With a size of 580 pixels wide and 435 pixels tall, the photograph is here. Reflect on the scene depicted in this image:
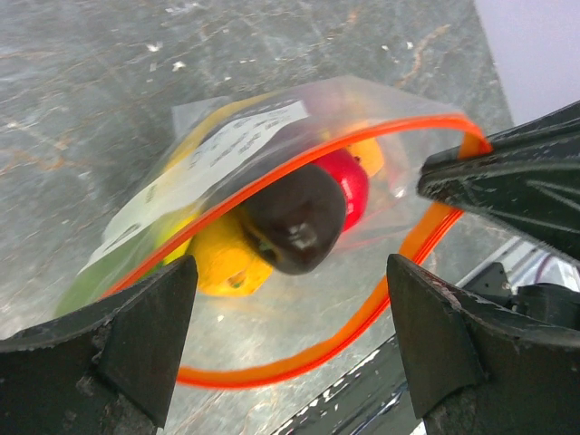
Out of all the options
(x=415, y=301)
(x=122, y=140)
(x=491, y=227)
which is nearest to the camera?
(x=415, y=301)

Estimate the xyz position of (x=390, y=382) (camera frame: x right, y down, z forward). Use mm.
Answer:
(109, 191, 404)

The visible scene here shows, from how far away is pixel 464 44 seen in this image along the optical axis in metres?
0.532

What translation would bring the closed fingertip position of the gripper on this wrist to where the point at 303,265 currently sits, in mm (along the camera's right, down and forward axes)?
(7, 9, 52)

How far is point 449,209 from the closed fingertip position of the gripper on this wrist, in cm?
7.3

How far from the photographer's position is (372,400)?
39.1 centimetres

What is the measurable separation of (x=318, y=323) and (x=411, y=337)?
262 millimetres

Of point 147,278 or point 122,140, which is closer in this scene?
point 147,278

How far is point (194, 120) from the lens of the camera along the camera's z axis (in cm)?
32.3

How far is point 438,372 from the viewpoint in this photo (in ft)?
0.313

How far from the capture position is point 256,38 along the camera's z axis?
0.361 meters

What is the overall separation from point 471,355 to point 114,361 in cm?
8.0

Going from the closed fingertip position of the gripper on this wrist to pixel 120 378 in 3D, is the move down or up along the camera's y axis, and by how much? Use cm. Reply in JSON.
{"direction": "down", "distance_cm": 1.9}

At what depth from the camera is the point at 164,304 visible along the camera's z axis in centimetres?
11.1

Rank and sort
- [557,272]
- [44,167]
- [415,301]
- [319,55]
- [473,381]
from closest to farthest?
[473,381], [415,301], [44,167], [319,55], [557,272]

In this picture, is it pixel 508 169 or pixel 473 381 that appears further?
pixel 508 169

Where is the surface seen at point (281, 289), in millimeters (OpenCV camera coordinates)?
(-14, 72, 351)

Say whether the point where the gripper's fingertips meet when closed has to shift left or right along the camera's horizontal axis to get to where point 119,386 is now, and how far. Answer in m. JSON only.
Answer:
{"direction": "left", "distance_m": 0.039}

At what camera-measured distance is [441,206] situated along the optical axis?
0.158 meters

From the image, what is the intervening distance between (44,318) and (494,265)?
53.3 centimetres

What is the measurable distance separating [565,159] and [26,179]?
12.63 inches

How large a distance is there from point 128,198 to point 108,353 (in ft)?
0.783

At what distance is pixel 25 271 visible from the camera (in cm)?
25.5

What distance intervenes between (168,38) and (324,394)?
378 millimetres

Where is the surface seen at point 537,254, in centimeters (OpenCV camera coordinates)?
(39.7, 6.1, 57.4)

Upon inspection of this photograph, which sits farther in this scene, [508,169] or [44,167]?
[44,167]

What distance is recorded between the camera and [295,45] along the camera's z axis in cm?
38.4
